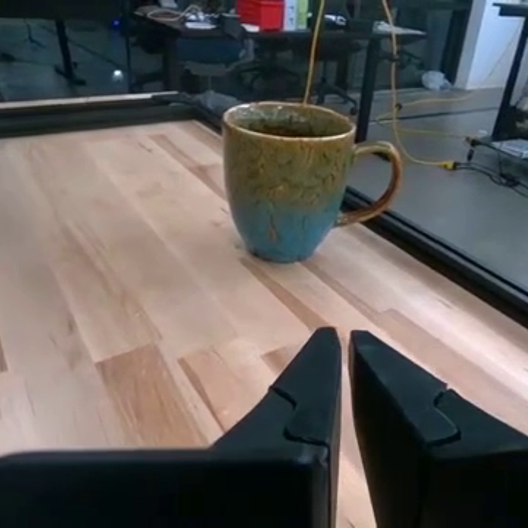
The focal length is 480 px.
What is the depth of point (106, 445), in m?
0.24
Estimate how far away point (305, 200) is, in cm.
35.9
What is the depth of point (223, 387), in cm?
28.1
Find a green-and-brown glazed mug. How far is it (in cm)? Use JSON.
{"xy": [291, 148], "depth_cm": 33.3}
